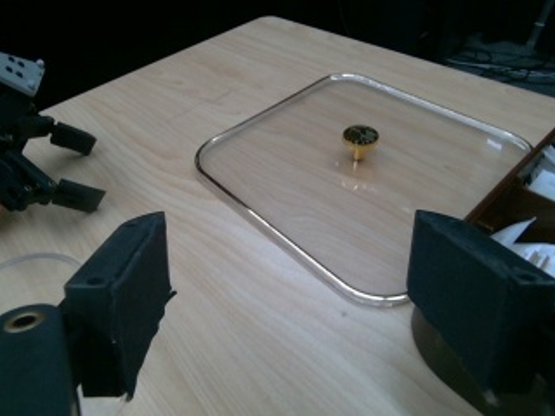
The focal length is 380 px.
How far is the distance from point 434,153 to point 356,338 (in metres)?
0.212

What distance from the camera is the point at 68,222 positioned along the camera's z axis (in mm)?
330

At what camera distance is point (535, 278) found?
69 mm

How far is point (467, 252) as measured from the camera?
3.12 inches

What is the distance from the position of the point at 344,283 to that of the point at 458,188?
0.483ft

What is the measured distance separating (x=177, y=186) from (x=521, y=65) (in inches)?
81.81

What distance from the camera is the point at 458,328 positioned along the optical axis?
0.081m

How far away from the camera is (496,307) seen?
0.071m

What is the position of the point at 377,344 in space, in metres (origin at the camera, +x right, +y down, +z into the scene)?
(0.063, 0.086, 0.243)

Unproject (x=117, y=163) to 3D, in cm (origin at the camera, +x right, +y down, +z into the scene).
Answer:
(-16.9, -4.7, 38.7)

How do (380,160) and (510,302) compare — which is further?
(380,160)

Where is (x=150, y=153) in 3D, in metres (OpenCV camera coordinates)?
(-0.137, -0.059, 0.397)

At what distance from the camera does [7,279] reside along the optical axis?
28.8 cm

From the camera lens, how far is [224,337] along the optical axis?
24.9 centimetres

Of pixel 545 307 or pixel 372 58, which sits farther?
pixel 372 58

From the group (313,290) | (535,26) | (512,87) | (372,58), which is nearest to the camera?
(313,290)

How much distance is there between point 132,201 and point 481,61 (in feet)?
6.759

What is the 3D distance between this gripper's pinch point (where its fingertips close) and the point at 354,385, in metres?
0.156

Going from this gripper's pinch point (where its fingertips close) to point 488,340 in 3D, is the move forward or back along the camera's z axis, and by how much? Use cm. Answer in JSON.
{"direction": "back", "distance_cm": 4.0}

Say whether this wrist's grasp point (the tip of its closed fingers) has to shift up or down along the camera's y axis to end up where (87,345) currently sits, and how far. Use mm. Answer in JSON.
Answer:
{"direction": "down", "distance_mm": 18}

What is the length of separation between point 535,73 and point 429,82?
1733mm

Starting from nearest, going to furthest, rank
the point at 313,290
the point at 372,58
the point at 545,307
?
the point at 545,307, the point at 313,290, the point at 372,58

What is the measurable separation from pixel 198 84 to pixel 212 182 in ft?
0.695

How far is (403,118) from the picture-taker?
0.415 meters

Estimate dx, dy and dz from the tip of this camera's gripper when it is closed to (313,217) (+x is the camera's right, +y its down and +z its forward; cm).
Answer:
(2.7, 0.2, 20.7)

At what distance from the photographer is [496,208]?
0.255 meters

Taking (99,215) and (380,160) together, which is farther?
(380,160)
